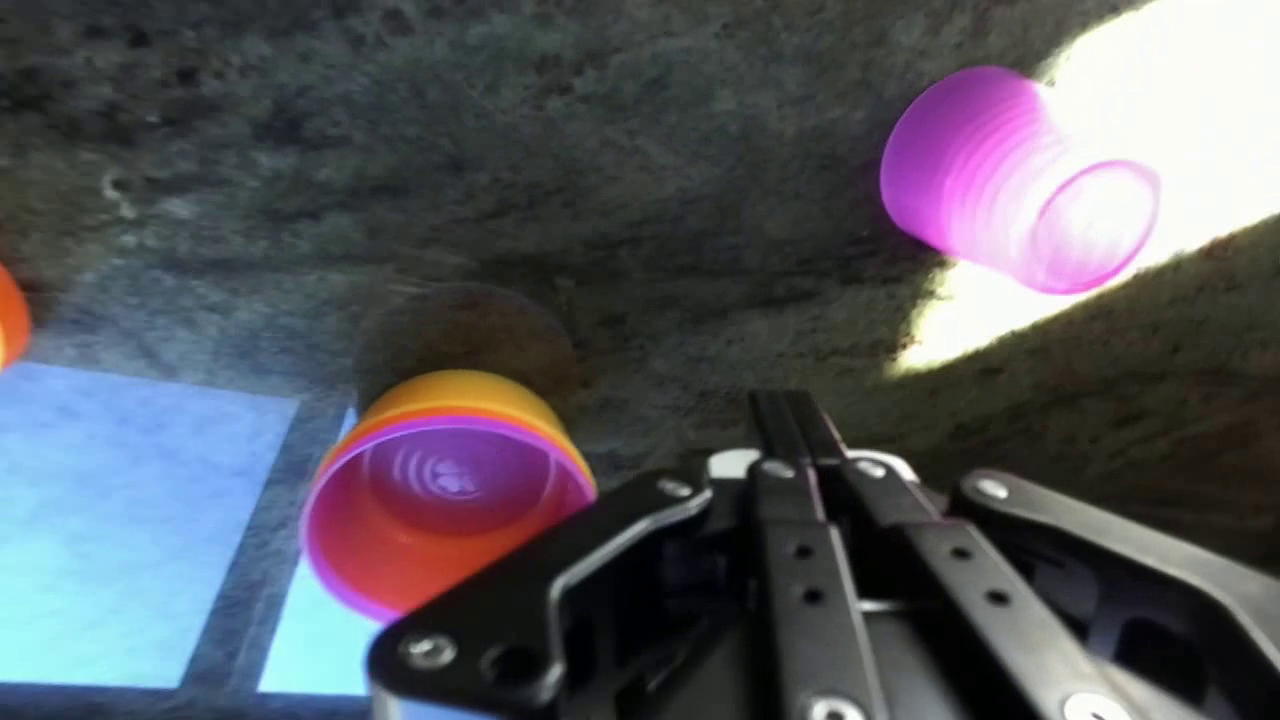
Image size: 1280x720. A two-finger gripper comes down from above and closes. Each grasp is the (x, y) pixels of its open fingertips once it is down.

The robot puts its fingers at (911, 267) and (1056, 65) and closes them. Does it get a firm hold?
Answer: No

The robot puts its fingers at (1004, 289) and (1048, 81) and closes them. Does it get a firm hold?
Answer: Yes

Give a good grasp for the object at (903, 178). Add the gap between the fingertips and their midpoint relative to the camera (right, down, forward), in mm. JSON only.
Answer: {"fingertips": [[956, 287], [1096, 90]], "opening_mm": 80, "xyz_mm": [138, -62, 270]}

